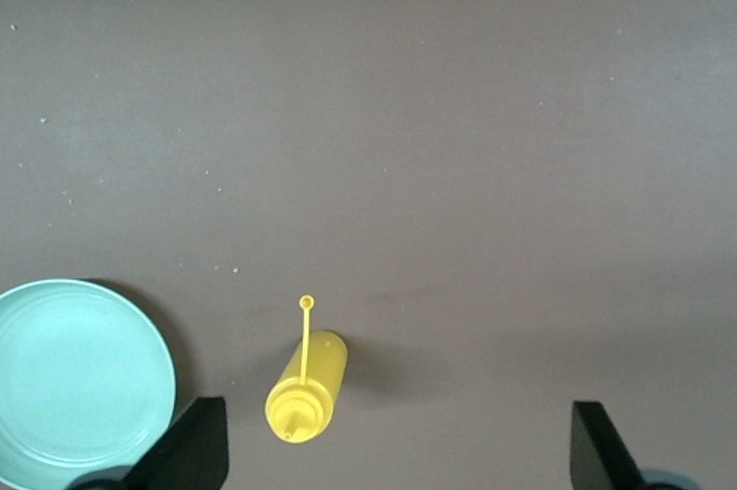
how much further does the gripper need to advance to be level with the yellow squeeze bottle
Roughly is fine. 0.23 metres
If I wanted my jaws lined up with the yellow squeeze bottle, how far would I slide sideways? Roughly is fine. 0.09 metres to the left
